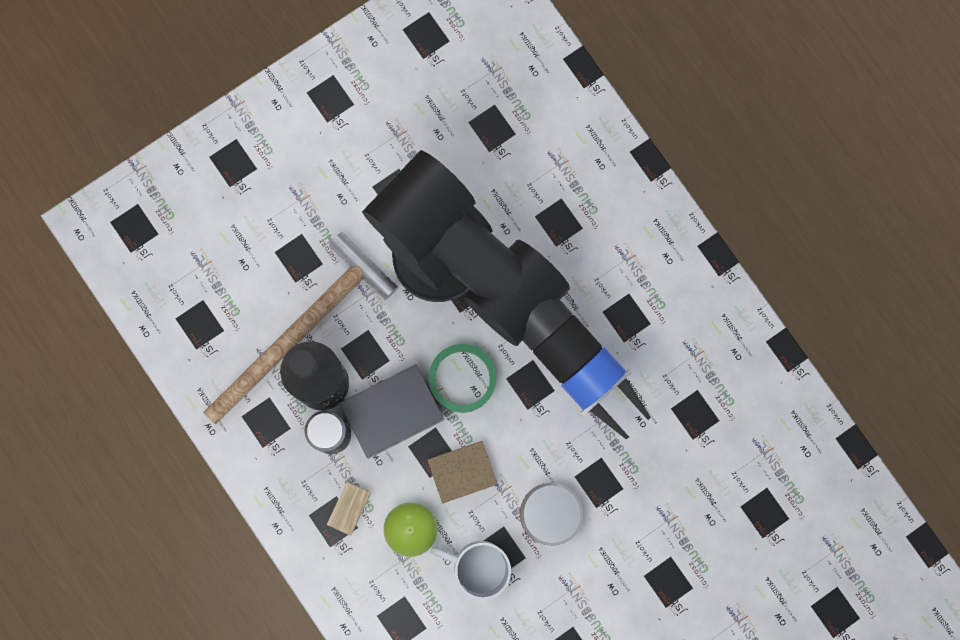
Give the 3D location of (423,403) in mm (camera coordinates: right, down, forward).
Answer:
(-77, 113, 1950)

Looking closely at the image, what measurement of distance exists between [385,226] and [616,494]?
53.4cm

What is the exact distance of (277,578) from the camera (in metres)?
2.884

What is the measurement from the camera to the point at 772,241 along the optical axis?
118.12 inches

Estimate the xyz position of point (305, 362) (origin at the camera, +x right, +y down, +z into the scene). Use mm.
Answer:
(-206, 50, 1700)

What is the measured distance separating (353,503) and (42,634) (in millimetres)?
1200

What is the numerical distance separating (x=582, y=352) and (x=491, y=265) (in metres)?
0.168

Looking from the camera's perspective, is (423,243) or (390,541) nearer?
(423,243)

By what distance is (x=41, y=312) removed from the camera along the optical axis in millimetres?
2935

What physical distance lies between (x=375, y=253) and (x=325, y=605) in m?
0.490

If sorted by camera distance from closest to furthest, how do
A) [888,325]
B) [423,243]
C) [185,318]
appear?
[423,243]
[185,318]
[888,325]

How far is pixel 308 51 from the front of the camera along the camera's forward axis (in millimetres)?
2056

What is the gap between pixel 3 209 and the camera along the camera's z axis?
9.706 ft

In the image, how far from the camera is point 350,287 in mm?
1995

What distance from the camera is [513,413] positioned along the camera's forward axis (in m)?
2.001

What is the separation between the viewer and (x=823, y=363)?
2972 mm

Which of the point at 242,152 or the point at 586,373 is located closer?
the point at 586,373
